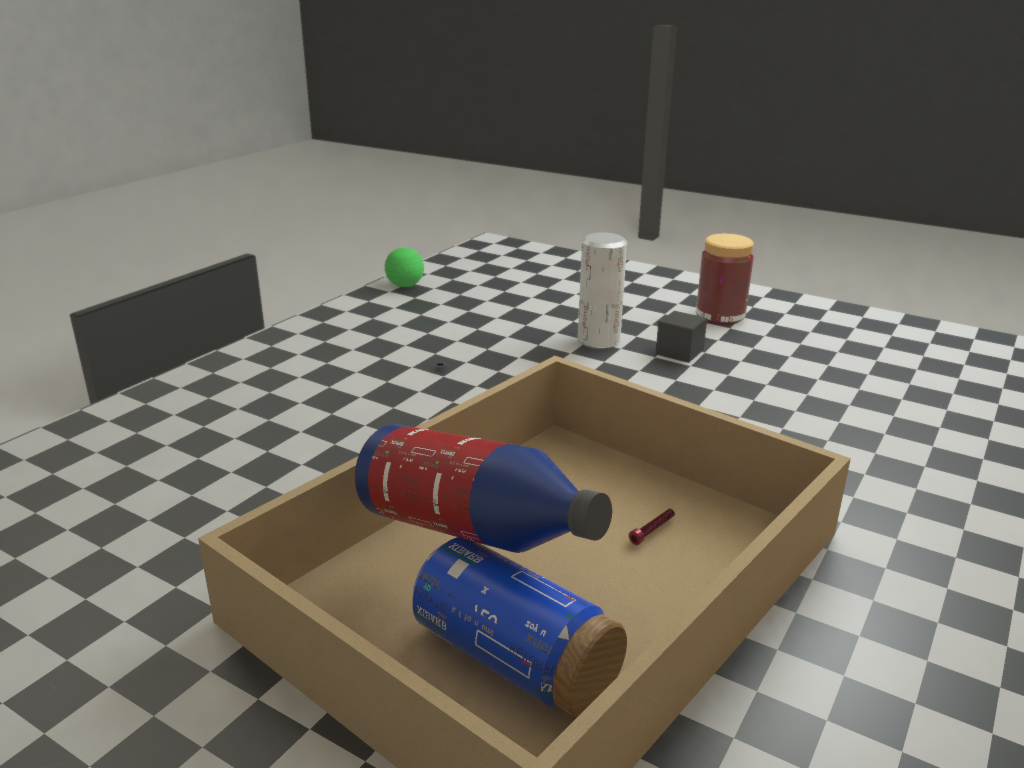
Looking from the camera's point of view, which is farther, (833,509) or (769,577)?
(833,509)

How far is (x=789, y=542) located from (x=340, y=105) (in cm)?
500.2

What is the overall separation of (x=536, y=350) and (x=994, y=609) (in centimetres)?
57.0

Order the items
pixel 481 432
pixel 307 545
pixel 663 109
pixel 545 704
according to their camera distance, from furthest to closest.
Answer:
pixel 663 109
pixel 481 432
pixel 307 545
pixel 545 704

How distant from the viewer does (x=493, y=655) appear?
1.817 ft

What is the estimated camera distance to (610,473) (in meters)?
0.814

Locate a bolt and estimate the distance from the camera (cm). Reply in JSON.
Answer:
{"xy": [650, 527], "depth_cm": 72.4}

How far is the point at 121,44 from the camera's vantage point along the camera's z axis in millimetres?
4141

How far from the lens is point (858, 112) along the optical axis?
12.345ft

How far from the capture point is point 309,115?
17.424ft

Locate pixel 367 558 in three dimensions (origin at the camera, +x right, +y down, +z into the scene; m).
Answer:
(-0.115, 0.139, 0.698)

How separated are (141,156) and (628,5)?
248.9cm

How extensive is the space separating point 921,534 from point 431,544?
41.1cm

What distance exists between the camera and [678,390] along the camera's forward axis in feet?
3.201

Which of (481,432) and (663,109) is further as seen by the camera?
(663,109)

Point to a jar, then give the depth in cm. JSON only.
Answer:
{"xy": [725, 278], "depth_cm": 111.3}

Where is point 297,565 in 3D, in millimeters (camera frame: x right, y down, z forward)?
(-164, 139, 671)

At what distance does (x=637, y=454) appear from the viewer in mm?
837

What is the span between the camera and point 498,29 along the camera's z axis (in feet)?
14.654
